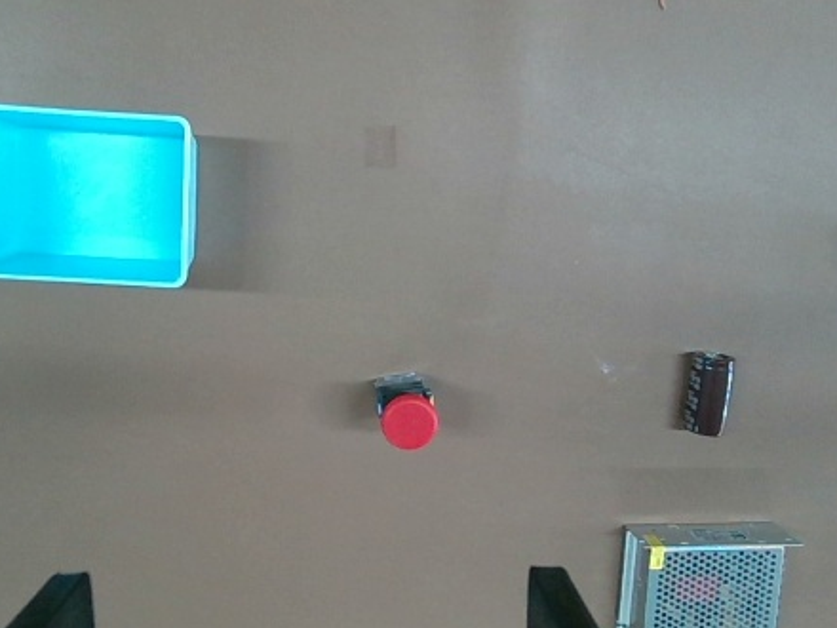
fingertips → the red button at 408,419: 342 millimetres.
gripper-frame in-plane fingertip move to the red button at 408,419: Right 41 millimetres, then down 43 millimetres.
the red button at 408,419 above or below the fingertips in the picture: Above.
